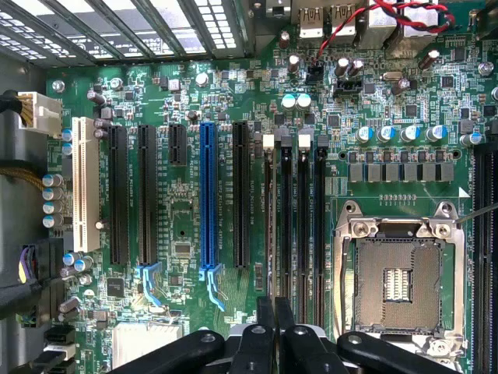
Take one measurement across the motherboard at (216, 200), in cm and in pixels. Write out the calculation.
Physical size: about 27.4 cm
Opposite edges: (57, 200), (492, 200)
Apparent size = 492 - 57 = 435 px
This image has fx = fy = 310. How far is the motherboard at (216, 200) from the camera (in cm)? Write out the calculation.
Distance from the camera = focal length * physical size / apparent size = 310 * 27.4 / 435 = 19.5 cm
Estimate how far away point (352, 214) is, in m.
0.19
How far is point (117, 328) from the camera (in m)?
0.20
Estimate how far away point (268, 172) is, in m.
0.19
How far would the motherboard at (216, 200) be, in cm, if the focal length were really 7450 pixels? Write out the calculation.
Distance from the camera = focal length * physical size / apparent size = 7450 * 27.4 / 435 = 469.3 cm
